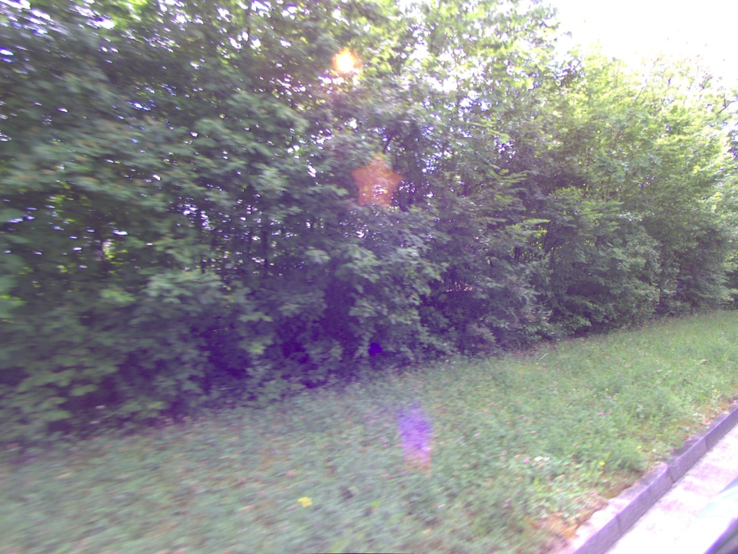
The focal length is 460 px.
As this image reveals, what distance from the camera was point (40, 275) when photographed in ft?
11.2

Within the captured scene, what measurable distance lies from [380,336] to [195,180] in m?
3.07

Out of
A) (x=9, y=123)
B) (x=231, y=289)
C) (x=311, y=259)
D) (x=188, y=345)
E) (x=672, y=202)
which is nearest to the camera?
(x=9, y=123)

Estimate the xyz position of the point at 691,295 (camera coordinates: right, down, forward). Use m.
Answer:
(10.29, 0.56, 14.83)

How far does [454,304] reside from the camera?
296 inches

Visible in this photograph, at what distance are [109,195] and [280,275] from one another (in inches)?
72.6

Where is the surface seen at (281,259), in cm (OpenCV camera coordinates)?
(-96, -18, 498)

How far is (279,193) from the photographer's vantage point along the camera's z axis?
4062 mm

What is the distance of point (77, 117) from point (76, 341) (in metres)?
1.56

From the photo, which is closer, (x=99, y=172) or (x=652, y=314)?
(x=99, y=172)

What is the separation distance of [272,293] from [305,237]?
62 cm

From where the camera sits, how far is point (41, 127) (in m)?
2.91

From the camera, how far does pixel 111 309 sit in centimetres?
345

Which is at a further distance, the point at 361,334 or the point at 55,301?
the point at 361,334

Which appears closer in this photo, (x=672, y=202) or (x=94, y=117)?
(x=94, y=117)

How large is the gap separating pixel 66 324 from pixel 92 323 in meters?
0.67

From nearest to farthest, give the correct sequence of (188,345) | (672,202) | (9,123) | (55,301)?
(9,123), (55,301), (188,345), (672,202)

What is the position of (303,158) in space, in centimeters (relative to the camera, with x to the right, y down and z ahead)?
(-60, -105, 420)

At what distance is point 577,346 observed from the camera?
287 inches

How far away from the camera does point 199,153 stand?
3529 mm

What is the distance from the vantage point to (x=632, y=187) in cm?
1191

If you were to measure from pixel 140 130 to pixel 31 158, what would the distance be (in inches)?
33.0

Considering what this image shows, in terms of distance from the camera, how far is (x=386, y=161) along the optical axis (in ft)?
14.5
